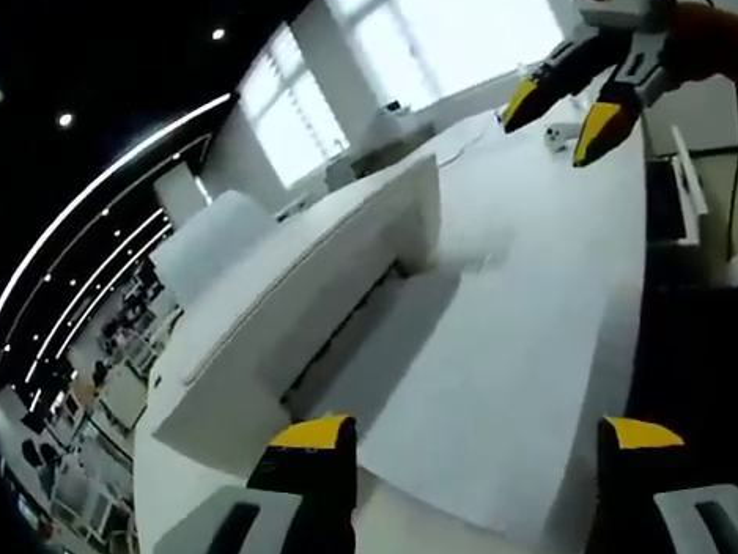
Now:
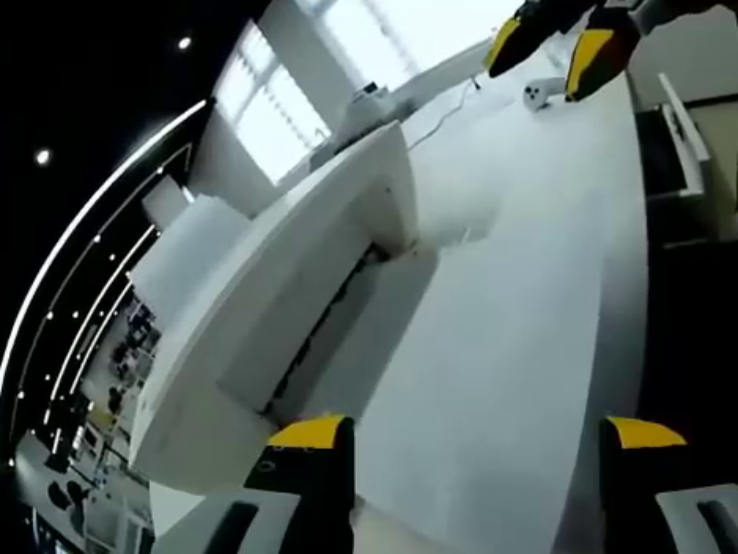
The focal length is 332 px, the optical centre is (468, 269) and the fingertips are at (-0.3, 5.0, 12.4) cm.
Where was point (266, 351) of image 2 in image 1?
[292, 346]
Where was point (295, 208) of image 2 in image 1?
[335, 225]
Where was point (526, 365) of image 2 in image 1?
[533, 376]
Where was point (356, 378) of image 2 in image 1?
[376, 379]
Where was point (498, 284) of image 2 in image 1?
[514, 308]
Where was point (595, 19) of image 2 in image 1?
[605, 92]
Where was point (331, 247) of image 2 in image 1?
[361, 262]
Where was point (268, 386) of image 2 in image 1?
[288, 378]
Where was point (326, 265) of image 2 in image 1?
[354, 277]
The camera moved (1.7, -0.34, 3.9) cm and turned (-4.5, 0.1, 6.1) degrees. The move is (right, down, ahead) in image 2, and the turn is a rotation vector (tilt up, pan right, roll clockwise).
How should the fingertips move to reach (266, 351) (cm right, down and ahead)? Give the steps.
In image 1: (292, 346)
Lens distortion: too large to triangulate
Estimated depth ≈ 26.0 cm
Right of the camera ≈ -18.8 cm
Down from the camera ≈ 7.6 cm
Offset = (right, down, depth) − fingertips = (-18.8, 7.6, 26.0) − (-0.3, 5.0, 12.4) = (-18.5, 2.6, 13.6) cm
Would the fingertips close on that exact spot? no
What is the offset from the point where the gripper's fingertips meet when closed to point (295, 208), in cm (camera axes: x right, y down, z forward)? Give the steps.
In image 1: (335, 225)
Lens distortion: too large to triangulate
Estimated depth ≈ 23.5 cm
Right of the camera ≈ -13.8 cm
Down from the camera ≈ -4.9 cm
Offset = (right, down, depth) − fingertips = (-13.8, -4.9, 23.5) − (-0.3, 5.0, 12.4) = (-13.5, -9.9, 11.1) cm
Would the fingertips close on that exact spot? no
